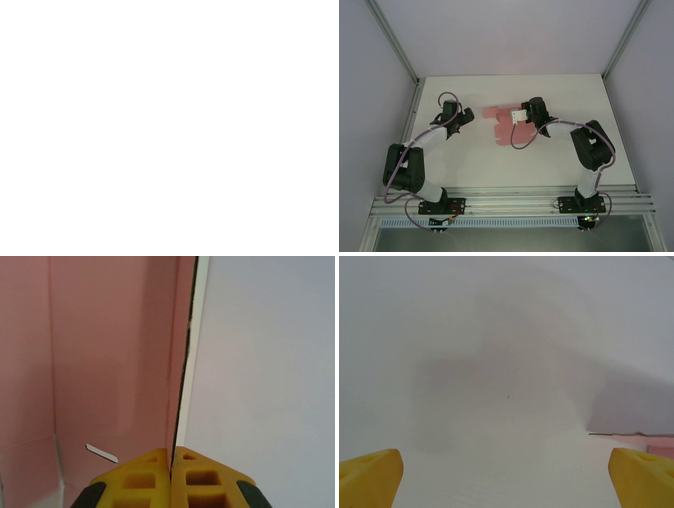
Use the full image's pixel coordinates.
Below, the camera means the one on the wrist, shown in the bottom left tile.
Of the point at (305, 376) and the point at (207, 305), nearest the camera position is the point at (305, 376).
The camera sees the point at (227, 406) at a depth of 39.0 cm.
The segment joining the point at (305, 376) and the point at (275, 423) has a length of 9.2 cm.
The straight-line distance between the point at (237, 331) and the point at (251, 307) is 4.7 cm.
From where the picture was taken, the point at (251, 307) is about 36.8 cm away.
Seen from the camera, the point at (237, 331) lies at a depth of 37.9 cm.
